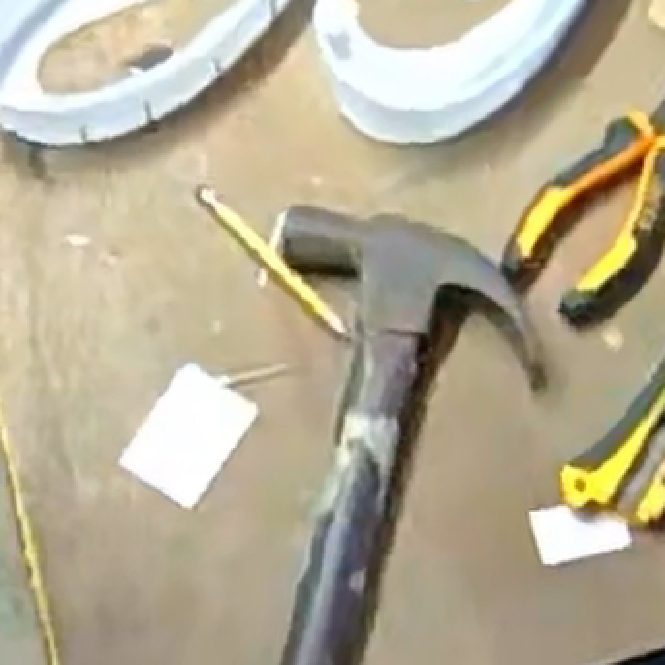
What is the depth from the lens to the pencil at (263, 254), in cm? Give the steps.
Edge pixels: (198, 187), (348, 341)
Real size across the line of sight ~ 9.8 cm
Size in the image = sqrt((348 - 198)**2 + (341 - 187)**2) = 215 px
Focal length ~ 1510 px
Distance from the camera = focal length * real size / size in the image = 1510 * 9.8 / 215 = 68.8 cm
